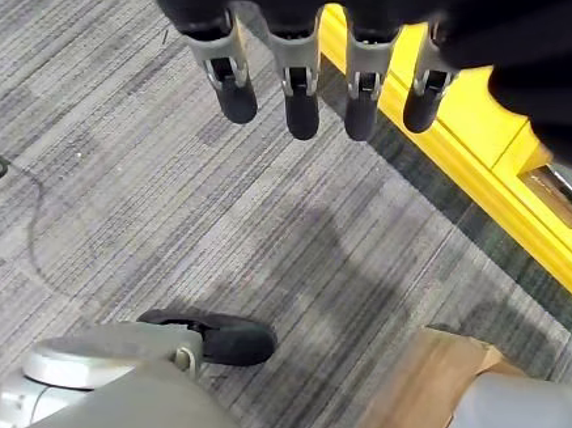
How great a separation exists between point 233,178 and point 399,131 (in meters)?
0.28

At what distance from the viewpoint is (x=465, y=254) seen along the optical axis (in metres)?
0.65

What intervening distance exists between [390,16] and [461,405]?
18.51 inches

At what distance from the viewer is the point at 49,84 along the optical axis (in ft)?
2.06

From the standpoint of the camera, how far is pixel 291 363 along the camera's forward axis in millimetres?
593

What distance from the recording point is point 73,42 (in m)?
0.64

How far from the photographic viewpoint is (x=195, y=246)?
2.002ft

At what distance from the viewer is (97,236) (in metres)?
0.60

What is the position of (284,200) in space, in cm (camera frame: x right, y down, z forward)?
(-0.1, -1.9, 63.5)

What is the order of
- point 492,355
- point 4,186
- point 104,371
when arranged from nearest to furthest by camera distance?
point 104,371 < point 492,355 < point 4,186

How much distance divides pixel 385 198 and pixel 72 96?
47.9 cm

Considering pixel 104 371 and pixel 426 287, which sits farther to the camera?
pixel 426 287

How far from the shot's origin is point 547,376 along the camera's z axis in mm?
631

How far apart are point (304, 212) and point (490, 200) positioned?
0.891ft

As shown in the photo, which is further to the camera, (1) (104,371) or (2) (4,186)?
(2) (4,186)

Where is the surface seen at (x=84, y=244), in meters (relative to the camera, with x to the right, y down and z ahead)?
(-0.273, 0.043, 0.597)

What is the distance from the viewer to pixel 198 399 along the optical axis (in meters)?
0.21

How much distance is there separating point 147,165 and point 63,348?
37.1 centimetres

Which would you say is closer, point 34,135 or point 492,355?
point 492,355

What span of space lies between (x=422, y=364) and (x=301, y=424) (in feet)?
0.65

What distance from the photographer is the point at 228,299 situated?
601mm

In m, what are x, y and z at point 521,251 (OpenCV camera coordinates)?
(0.404, 0.065, 0.660)

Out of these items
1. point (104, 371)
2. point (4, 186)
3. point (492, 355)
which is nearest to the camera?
point (104, 371)
